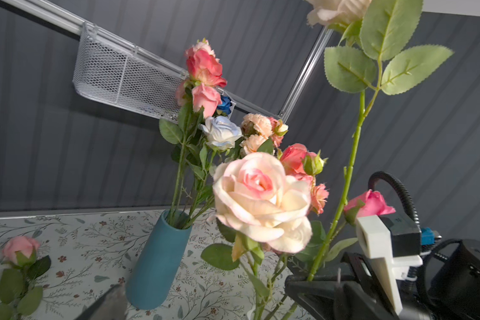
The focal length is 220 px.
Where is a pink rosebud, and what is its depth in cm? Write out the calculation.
Location: (24, 244)
Opposite edges: (12, 238), (29, 257)
Apparent span = √((29 - 12)² + (257 - 238)²) = 25 px
Actual span ≈ 5.2 cm
Depth = focal length × actual span / apparent span = 220 × 5.2 / 25 = 45.8 cm
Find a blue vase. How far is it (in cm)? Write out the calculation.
Location: (156, 268)
Opposite edges: (140, 254), (177, 269)
Apparent span = √((177 - 140)² + (269 - 254)²) = 40 px
Actual span ≈ 8.5 cm
Depth = focal length × actual span / apparent span = 220 × 8.5 / 40 = 46.8 cm
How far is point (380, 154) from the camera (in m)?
0.728
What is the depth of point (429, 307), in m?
0.229
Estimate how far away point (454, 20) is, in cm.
61.9
